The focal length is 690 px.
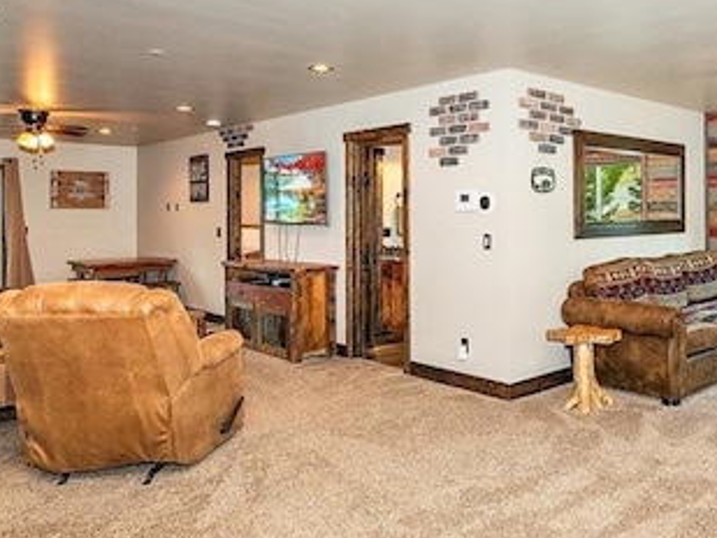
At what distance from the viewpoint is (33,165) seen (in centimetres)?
959

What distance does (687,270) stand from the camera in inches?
216

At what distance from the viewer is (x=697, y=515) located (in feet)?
9.32

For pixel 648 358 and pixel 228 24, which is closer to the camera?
pixel 228 24

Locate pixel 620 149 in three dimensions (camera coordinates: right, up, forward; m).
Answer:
(2.23, 1.02, 5.50)

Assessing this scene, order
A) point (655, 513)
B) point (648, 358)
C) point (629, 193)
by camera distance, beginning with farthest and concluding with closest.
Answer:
point (629, 193) > point (648, 358) > point (655, 513)

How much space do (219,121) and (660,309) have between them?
16.8 feet

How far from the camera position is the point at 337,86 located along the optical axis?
5479 millimetres

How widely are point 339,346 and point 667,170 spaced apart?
3475 millimetres

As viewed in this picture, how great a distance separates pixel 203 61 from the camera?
472 cm

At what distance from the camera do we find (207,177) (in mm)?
8558

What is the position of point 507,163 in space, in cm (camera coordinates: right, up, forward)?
(106, 75, 471)

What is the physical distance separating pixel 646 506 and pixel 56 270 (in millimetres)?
8671

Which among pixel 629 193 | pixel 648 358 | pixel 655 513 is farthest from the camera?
pixel 629 193

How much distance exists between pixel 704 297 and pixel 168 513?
4465 mm

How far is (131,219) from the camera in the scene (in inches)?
408

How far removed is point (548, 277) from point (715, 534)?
260 centimetres

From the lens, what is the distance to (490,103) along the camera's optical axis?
15.7 feet

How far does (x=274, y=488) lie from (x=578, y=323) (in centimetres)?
248

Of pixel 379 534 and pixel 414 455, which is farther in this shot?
pixel 414 455

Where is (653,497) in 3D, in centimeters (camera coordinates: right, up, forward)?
(135, -104, 305)

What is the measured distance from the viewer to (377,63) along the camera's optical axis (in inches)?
180

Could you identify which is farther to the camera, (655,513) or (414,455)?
(414,455)
